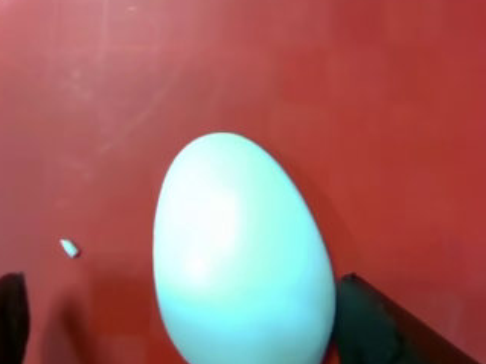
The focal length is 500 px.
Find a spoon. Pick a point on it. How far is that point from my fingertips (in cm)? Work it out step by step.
Where the fingertips would meet: pixel (180, 299), depth: about 9.5 cm
Spoon: pixel (244, 256), depth: about 9.4 cm
Forward = object depth - fingertip depth = 9.4 - 9.5 = -0.1 cm
Right of the fingertips: about 1.2 cm
Down from the fingertips: about -0.8 cm
Straight-line distance = sqrt(forward^2 + right^2 + down^2) = sqrt((-0.1)^2 + 1.2^2 + (-0.8)^2) = 1.4 cm
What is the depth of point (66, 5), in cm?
11.7
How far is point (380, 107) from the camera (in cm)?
10.5
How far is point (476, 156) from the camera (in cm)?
10.2
